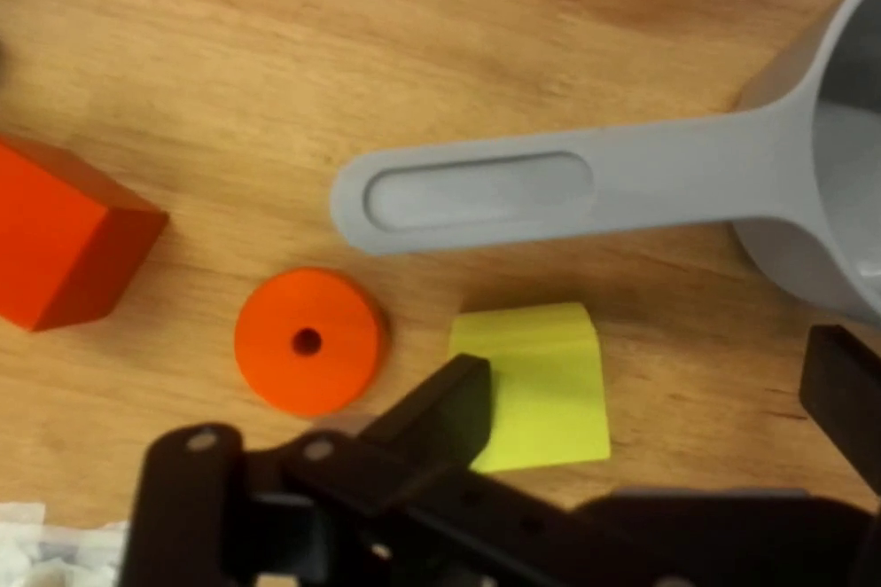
<question>Setting something down next to the red block @ 50,233 but not between the orange disc @ 310,337 and the red block @ 50,233, which side of the red block @ 50,233 should it go, left or right?</question>
<answer>left</answer>
<question>In a horizontally flipped copy of this photo, which side would the orange disc @ 310,337 be on compared with the red block @ 50,233, right or left?</question>
<answer>left</answer>
